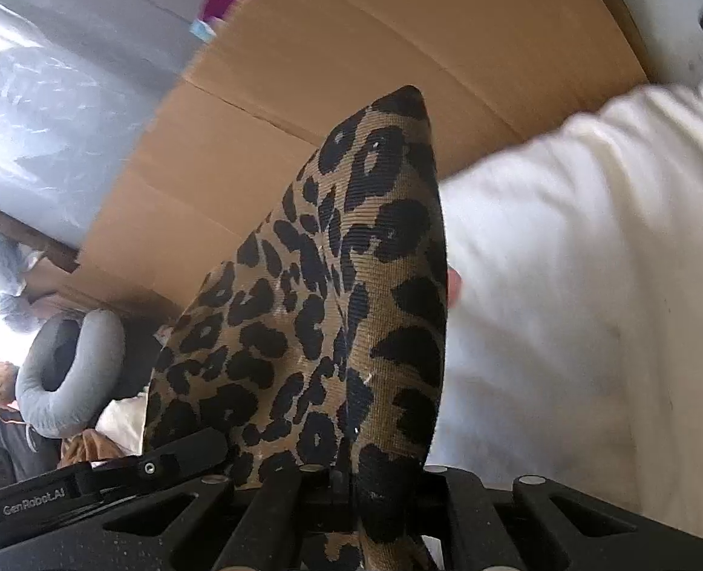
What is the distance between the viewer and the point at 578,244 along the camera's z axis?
0.20m

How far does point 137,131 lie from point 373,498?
0.49m

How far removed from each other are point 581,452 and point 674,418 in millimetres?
46

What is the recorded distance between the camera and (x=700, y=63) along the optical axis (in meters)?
0.20

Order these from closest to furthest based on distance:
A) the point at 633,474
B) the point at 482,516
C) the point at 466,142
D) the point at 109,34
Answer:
the point at 482,516
the point at 633,474
the point at 466,142
the point at 109,34

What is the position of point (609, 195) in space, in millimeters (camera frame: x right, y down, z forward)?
(128, -49, 194)

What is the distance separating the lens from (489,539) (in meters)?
0.06

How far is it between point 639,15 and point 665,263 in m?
0.16

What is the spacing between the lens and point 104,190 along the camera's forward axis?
0.53 m

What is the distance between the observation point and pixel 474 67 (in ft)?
0.80

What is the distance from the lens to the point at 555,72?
0.23m

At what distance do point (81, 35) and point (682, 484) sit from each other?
583 millimetres

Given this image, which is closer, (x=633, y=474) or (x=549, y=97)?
(x=633, y=474)

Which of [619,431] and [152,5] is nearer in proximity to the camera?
[619,431]

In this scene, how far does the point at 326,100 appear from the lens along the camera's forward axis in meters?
0.28

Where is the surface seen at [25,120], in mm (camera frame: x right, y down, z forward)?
(-406, -220, 418)

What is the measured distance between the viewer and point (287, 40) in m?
0.23

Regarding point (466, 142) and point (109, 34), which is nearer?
point (466, 142)

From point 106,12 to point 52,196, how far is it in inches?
11.97

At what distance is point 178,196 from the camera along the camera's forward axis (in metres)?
0.45

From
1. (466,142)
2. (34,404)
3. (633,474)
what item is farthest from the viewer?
(34,404)

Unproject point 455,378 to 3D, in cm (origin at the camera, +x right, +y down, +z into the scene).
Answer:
(5.9, 5.2, 24.5)

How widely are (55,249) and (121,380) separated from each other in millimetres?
263
